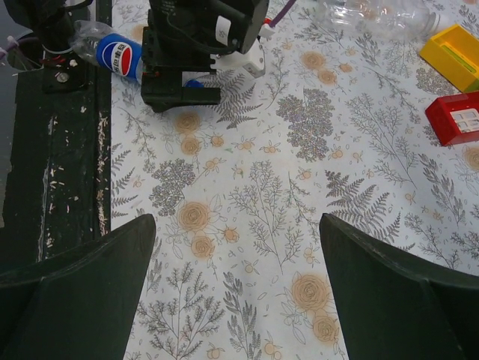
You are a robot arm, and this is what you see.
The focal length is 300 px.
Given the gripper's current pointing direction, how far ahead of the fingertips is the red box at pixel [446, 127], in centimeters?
24.6 centimeters
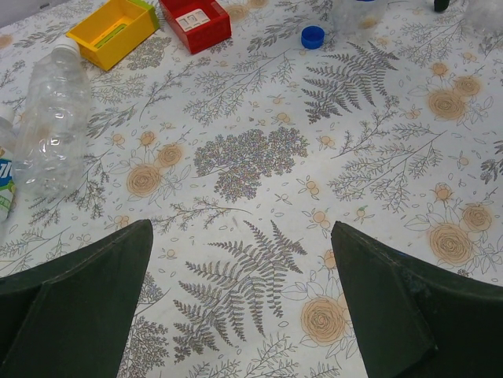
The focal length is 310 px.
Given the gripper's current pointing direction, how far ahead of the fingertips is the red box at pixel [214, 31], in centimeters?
34.6 centimeters
